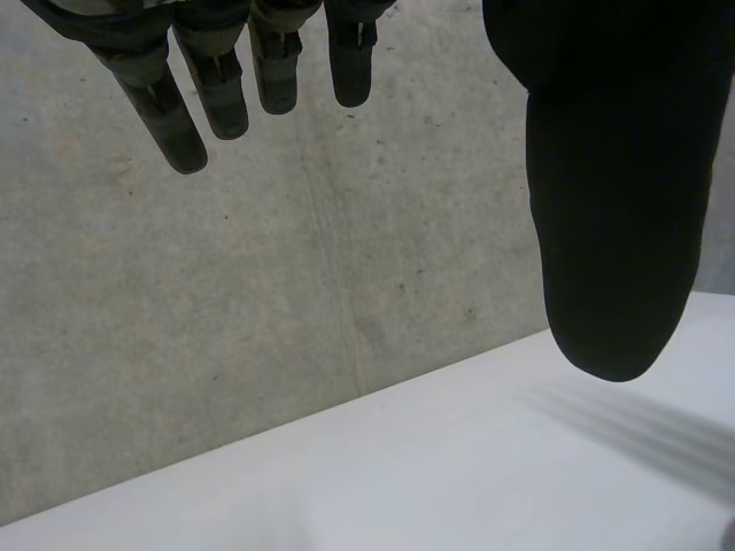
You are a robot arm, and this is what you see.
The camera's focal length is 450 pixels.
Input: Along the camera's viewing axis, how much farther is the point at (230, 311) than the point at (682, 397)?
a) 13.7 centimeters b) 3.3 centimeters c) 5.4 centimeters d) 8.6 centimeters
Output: a) 13.7 centimeters
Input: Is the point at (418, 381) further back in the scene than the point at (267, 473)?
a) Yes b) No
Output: a) Yes
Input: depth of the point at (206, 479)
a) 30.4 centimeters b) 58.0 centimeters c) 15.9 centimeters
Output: b) 58.0 centimeters
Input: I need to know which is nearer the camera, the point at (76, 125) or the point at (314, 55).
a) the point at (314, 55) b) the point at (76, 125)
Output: b) the point at (76, 125)
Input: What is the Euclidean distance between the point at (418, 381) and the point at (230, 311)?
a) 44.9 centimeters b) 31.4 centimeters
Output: b) 31.4 centimeters
